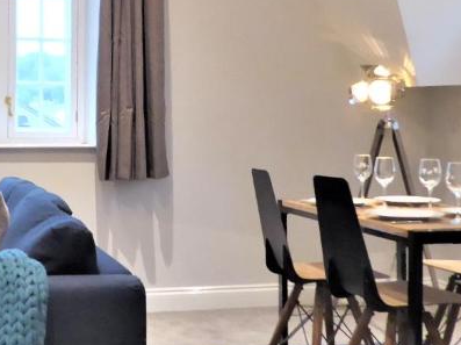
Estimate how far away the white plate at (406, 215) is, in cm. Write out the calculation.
Opposite edges: (370, 214), (444, 214)
Physical span ≈ 25.0 cm
Span in the image = 444 − 370 = 74 px
Focal length ≈ 910 px
Depth = focal length × physical span / span in the image = 910 × 25.0 / 74 = 307.4 cm
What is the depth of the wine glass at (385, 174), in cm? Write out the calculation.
Opposite edges: (389, 156), (385, 193)
Physical span ≈ 14.6 cm
Span in the image = √((389 − 385)² + (193 − 156)²) = 37 px
Depth = focal length × physical span / span in the image = 910 × 14.6 / 37 = 359.1 cm
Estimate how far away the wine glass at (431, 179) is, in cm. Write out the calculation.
Opposite edges: (430, 157), (430, 196)
Physical span ≈ 14.4 cm
Span in the image = 196 − 157 = 39 px
Depth = focal length × physical span / span in the image = 910 × 14.4 / 39 = 336.0 cm
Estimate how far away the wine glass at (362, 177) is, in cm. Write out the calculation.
Opposite edges: (362, 153), (362, 197)
Physical span ≈ 18.1 cm
Span in the image = 197 − 153 = 44 px
Depth = focal length × physical span / span in the image = 910 × 18.1 / 44 = 374.3 cm
